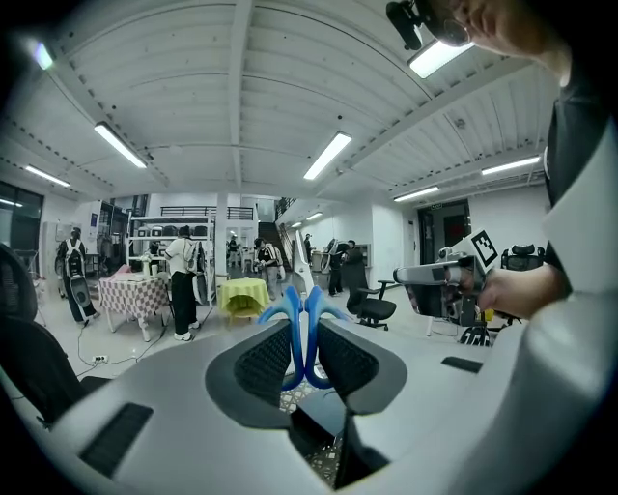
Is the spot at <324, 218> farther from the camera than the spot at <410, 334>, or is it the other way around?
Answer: The spot at <324, 218>.
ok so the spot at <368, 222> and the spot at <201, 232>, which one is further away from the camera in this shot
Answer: The spot at <368, 222>.
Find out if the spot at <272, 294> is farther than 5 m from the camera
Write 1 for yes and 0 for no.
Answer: 0
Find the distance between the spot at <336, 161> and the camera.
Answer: 2.63 m.
